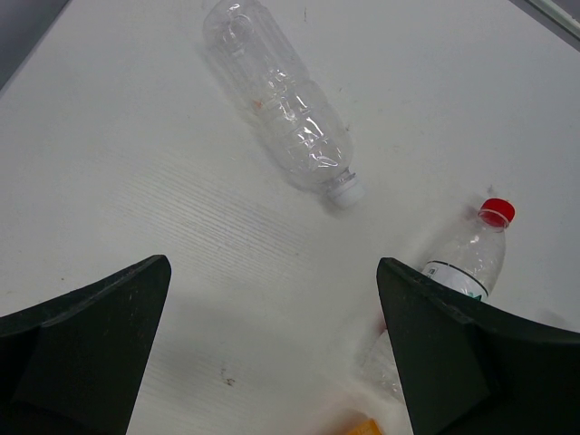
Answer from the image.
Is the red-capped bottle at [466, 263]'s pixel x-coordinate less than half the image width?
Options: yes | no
no
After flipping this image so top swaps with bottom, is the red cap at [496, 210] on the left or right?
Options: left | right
right
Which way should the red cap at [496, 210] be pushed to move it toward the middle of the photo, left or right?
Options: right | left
left
